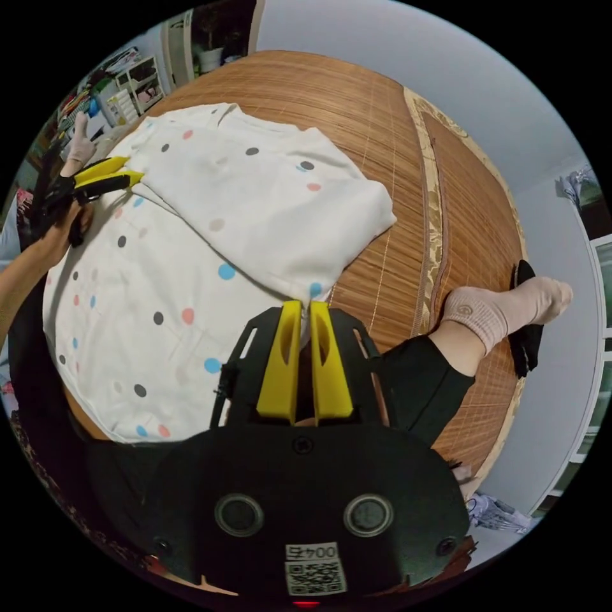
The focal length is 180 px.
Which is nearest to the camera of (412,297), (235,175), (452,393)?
(452,393)

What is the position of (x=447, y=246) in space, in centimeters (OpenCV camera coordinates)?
(35.0, -15.9, 34.5)

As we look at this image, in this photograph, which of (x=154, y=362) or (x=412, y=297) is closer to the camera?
(x=154, y=362)

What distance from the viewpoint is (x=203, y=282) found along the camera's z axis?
0.240m

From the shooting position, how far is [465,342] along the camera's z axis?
24.2cm

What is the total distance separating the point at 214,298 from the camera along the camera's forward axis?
24.2 centimetres

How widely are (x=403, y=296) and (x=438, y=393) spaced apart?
0.184 metres

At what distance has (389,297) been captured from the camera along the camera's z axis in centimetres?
30.5

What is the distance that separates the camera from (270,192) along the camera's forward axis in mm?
256

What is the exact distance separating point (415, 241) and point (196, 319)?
1.448ft

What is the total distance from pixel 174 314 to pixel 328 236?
0.258m

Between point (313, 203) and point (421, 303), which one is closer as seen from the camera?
point (313, 203)

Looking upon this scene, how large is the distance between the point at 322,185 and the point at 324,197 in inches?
2.04

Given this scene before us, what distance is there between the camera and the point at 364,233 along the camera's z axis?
0.247 m

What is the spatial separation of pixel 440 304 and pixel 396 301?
14.5cm

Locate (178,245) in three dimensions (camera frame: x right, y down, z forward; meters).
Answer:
(-0.214, -0.106, 0.235)

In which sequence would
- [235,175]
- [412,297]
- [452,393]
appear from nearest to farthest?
[452,393], [235,175], [412,297]

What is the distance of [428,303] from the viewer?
0.330 m

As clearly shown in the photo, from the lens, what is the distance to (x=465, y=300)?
0.287 meters

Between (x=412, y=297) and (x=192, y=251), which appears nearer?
(x=192, y=251)

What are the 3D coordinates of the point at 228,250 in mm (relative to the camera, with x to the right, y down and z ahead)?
(-115, -85, 232)

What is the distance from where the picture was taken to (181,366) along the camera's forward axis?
0.744ft

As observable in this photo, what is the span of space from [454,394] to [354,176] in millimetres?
438
